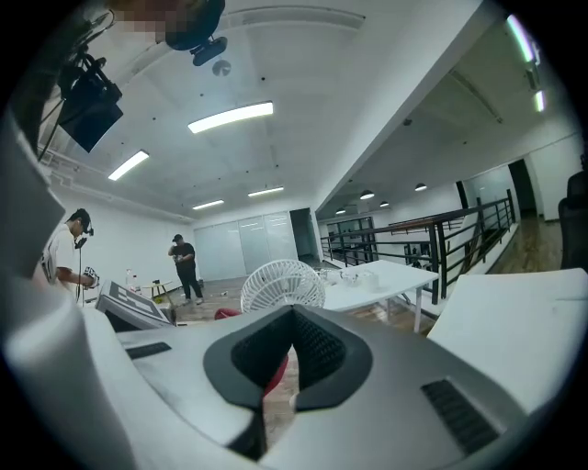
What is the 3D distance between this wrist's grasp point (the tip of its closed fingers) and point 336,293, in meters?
0.62

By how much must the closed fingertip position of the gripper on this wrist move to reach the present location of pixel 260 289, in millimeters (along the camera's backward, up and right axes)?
(-92, -34, -43)

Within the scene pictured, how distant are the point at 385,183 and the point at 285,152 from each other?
445.8 centimetres

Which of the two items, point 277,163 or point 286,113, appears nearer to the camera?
point 286,113

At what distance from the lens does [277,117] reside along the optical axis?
2.33 meters

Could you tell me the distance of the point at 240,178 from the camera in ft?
14.73

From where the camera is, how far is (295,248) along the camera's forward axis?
206.64 inches

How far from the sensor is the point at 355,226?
5.76m

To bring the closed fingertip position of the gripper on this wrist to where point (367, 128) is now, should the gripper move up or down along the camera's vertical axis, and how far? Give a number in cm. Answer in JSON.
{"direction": "up", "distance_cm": 145.5}

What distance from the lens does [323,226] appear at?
5.69m

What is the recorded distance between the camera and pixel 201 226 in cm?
498.2

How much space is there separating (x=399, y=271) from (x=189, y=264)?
132.51 inches

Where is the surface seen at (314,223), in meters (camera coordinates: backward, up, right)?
(-5.192, 0.344, 0.817)

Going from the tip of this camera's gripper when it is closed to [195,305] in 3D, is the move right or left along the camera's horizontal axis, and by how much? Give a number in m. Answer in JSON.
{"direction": "left", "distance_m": 2.153}

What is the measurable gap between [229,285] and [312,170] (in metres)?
4.68

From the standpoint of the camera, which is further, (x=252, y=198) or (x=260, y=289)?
(x=252, y=198)

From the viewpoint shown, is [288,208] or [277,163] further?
[288,208]

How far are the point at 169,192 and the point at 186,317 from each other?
14.160 feet

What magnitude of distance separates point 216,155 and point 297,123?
85.12 inches

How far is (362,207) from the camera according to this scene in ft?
18.40

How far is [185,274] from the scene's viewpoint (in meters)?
2.48

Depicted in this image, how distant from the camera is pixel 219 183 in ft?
14.56

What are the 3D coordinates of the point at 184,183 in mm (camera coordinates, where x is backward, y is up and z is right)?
(-3731, 1635, -3593)

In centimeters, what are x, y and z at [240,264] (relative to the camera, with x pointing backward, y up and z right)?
(-502.1, -123.5, -201.7)

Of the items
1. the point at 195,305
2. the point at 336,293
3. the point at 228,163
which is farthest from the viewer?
the point at 228,163

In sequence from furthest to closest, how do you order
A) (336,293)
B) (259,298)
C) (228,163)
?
(228,163)
(336,293)
(259,298)

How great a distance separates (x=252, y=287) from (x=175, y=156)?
4.12 m
